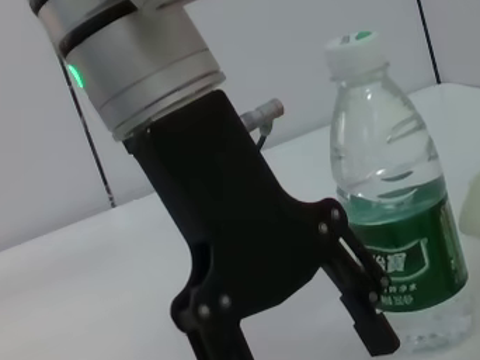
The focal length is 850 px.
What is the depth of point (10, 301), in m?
0.706
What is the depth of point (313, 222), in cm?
36.7
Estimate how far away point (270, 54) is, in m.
0.943
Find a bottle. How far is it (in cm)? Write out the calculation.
Pixel: (383, 158)
Opposite edges: (353, 34), (431, 349)
Span in pixels = √((431 − 353)² + (349 − 34)²) = 325 px
True span ≈ 17.9 cm
Distance = focal length × true span ÷ span in pixels = 850 × 17.9 ÷ 325 = 46.8 cm
